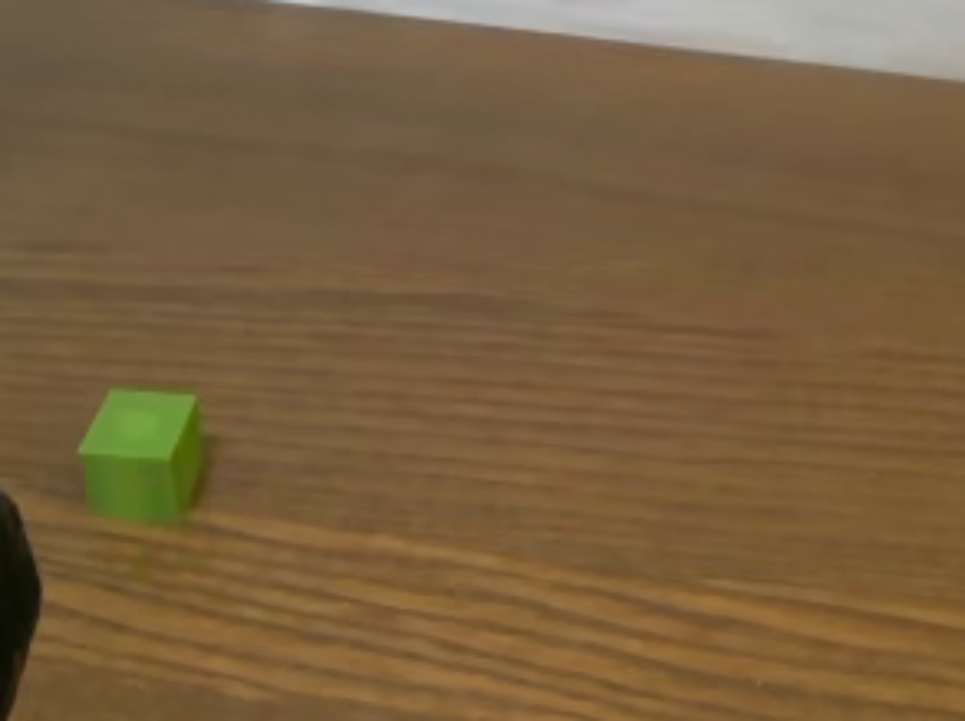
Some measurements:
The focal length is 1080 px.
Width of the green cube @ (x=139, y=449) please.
Measured across, the green cube @ (x=139, y=449) comes to 3.4 cm.
